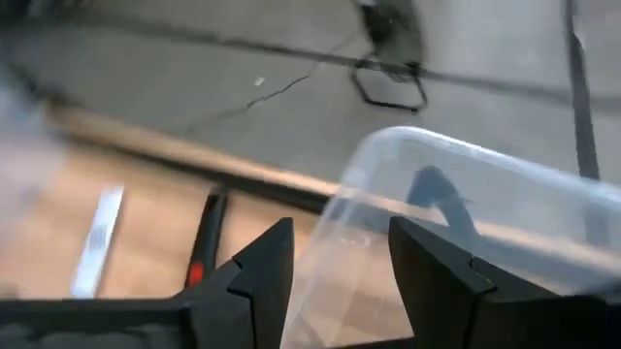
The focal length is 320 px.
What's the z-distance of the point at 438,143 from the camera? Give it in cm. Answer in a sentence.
The z-distance from the camera to the point at 438,143 is 21.9 cm.
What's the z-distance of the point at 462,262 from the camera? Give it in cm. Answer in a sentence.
The z-distance from the camera to the point at 462,262 is 7.2 cm.
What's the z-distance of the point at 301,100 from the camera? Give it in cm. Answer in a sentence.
The z-distance from the camera to the point at 301,100 is 162.7 cm.
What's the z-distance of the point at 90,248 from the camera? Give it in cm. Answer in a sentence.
The z-distance from the camera to the point at 90,248 is 34.0 cm.
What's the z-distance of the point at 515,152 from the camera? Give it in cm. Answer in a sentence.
The z-distance from the camera to the point at 515,152 is 138.5 cm.
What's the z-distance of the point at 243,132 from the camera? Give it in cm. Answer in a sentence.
The z-distance from the camera to the point at 243,132 is 151.9 cm.
